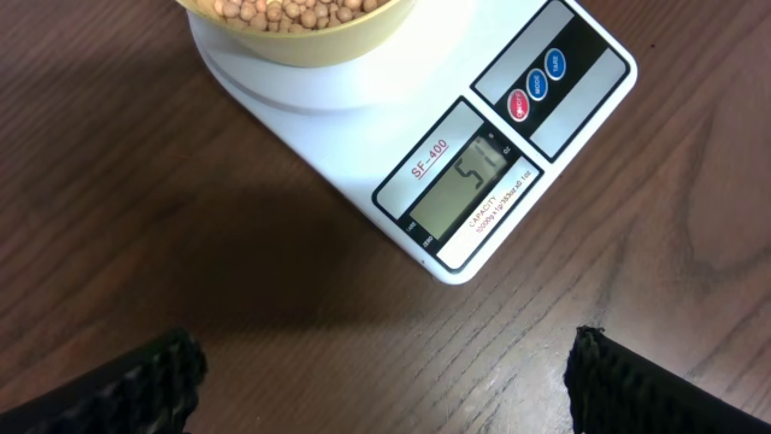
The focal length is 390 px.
From this photo, how wide is the display? Reply in plain English.
The true width of the display is 1.8 centimetres.
